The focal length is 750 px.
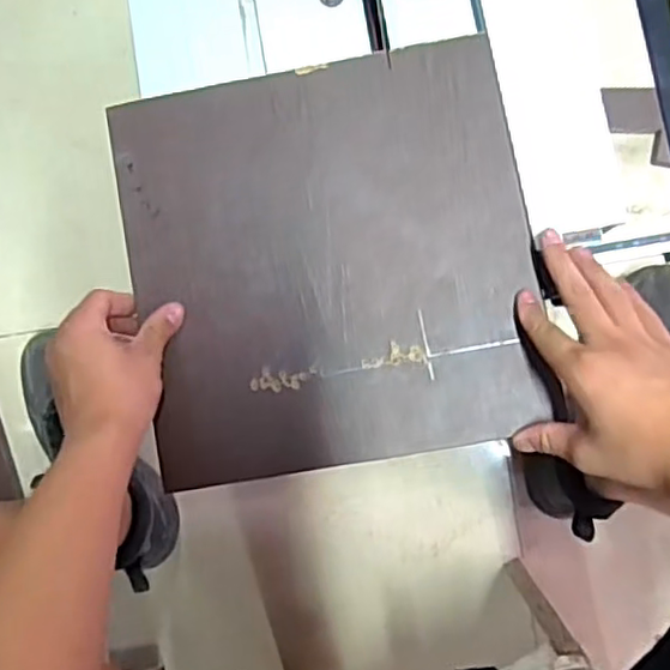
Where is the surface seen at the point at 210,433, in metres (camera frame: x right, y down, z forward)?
(-0.093, 0.073, 0.559)

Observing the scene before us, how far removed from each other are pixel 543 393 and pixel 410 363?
0.312 ft

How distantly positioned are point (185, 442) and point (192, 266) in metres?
0.132

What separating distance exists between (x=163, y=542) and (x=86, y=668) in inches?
18.52

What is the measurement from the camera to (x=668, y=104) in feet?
1.855

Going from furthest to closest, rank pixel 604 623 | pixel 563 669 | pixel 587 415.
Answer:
1. pixel 604 623
2. pixel 563 669
3. pixel 587 415

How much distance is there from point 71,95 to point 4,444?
1.453 feet

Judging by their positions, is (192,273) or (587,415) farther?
(192,273)

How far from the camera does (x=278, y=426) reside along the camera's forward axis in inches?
22.02

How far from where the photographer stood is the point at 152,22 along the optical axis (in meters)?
0.591

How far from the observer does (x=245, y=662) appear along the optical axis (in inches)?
33.95

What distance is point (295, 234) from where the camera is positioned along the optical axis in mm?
558

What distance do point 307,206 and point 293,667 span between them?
0.557m

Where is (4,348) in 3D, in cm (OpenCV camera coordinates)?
(-41.0, 1.6, 90.8)

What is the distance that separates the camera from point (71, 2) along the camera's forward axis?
3.028ft

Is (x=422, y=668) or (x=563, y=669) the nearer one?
(x=563, y=669)

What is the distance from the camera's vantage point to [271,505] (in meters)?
0.878

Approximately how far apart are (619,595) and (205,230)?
0.611 meters

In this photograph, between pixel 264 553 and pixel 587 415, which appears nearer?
pixel 587 415

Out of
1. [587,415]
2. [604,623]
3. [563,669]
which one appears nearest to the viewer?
[587,415]

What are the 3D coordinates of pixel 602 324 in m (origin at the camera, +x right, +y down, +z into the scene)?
(0.172, -0.008, 0.492)

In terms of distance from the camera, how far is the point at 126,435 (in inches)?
18.44

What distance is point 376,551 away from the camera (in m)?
0.865
